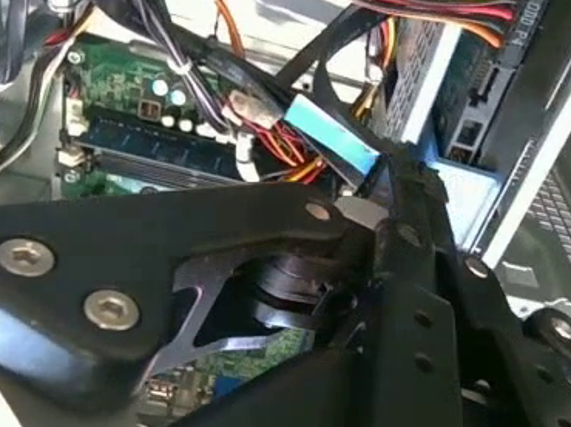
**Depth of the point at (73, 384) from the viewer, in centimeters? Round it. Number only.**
7

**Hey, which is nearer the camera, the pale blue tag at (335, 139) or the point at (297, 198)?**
point at (297, 198)

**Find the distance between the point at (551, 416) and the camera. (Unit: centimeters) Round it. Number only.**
8

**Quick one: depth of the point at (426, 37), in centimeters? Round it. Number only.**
19

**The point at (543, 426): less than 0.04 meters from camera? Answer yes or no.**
No.

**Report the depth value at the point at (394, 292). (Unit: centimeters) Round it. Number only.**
9

